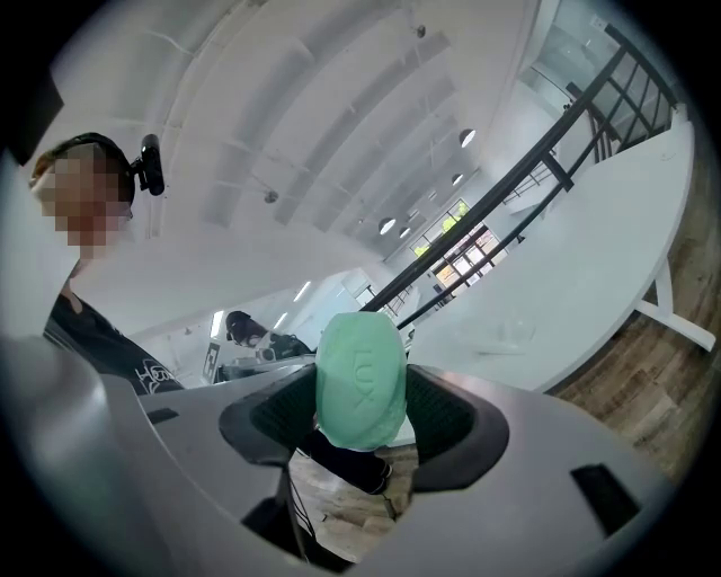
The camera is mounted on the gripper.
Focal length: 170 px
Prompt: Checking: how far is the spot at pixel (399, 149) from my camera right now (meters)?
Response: The camera is 4.083 m from the spot at pixel (399, 149).

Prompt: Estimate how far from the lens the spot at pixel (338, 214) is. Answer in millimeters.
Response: That's 4976 mm.

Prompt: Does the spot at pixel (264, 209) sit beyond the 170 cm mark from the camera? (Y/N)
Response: Y.

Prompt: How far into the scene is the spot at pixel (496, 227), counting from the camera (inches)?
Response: That's 243.6 in.

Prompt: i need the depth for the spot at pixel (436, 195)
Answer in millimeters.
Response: The camera is 6662 mm from the spot at pixel (436, 195).

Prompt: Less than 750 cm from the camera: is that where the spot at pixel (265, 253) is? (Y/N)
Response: Y.

